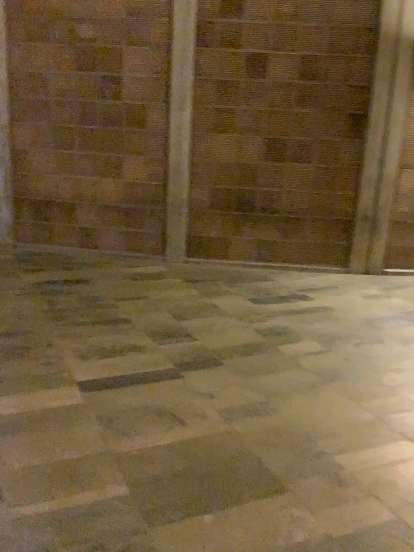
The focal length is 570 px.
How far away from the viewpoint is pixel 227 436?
2683mm

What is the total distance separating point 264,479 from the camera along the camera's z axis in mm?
2364

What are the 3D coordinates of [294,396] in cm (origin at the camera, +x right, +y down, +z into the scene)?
(48, 66, 311)

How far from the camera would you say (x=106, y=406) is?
291 centimetres

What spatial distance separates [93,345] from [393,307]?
8.25 ft

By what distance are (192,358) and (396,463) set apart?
1440mm

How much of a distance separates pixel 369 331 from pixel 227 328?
1.04 meters

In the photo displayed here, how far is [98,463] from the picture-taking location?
2.42 metres

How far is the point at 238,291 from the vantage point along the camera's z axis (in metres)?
4.91

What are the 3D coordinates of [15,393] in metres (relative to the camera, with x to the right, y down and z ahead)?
(-1.01, 0.62, 3.00)

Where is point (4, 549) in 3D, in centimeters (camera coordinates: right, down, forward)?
(-68, 92, 191)

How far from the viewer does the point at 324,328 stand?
4168 millimetres

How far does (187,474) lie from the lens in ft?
7.80

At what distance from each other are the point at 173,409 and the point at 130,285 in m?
2.16

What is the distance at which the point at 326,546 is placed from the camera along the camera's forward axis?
199 centimetres

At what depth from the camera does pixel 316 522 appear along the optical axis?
2114 millimetres
